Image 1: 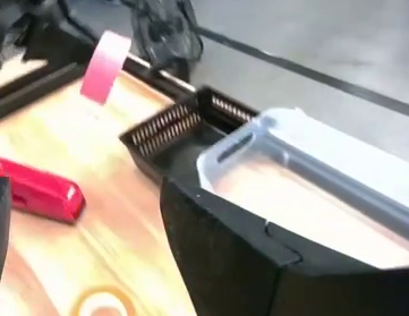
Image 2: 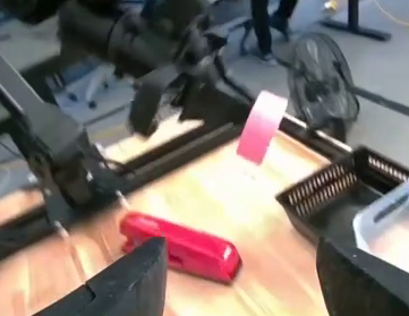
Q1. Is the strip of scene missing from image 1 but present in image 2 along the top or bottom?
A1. top

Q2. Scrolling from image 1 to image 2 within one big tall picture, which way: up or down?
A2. up

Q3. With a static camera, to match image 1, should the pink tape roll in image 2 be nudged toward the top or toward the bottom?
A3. toward the top

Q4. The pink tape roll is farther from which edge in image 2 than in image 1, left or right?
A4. left

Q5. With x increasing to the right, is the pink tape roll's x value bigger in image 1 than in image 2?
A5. no

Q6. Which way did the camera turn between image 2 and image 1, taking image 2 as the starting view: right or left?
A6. right

